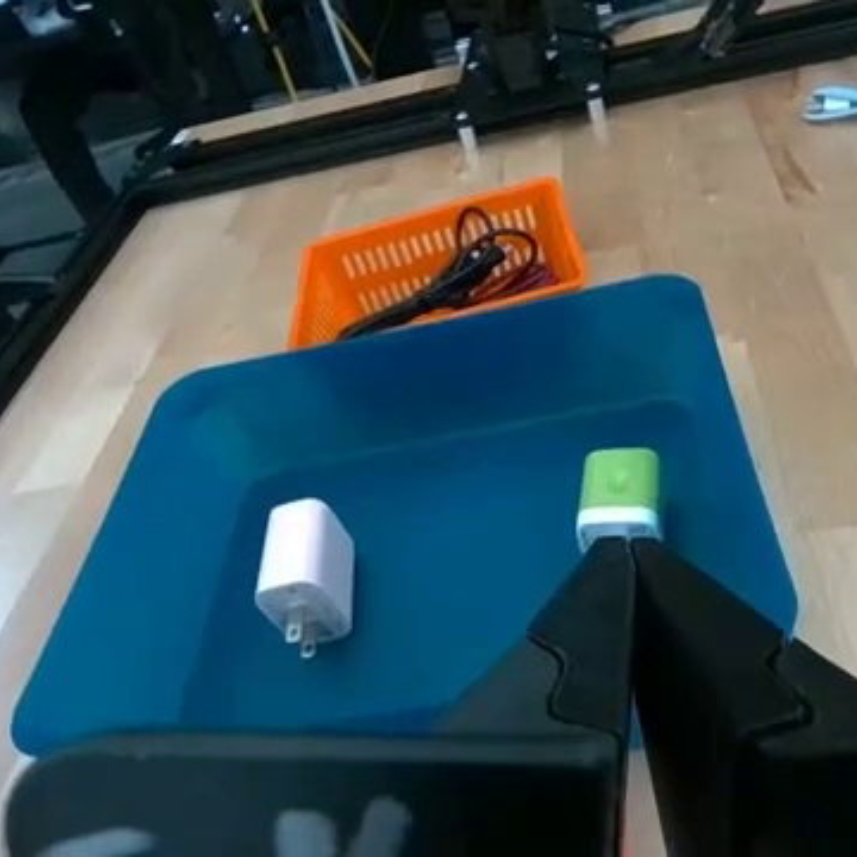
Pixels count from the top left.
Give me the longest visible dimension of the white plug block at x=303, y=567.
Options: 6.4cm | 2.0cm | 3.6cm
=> 6.4cm
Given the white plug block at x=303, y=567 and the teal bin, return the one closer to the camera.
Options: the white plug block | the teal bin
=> the white plug block
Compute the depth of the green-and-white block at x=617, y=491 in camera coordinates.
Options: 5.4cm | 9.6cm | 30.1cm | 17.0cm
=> 30.1cm
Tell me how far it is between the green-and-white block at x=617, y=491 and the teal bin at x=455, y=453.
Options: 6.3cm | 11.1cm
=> 11.1cm
